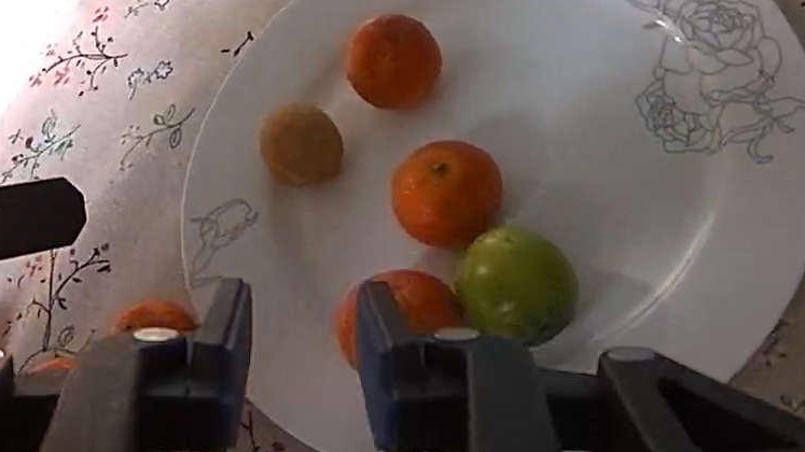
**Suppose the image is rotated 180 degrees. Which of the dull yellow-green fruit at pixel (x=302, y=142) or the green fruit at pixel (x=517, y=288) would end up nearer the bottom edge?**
The dull yellow-green fruit.

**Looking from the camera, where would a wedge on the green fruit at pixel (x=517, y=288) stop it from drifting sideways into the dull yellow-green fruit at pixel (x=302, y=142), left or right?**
Left.

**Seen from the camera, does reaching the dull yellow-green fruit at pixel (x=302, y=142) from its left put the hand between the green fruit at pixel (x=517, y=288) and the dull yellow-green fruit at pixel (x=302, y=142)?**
No.

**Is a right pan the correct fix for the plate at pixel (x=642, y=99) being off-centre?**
Yes.

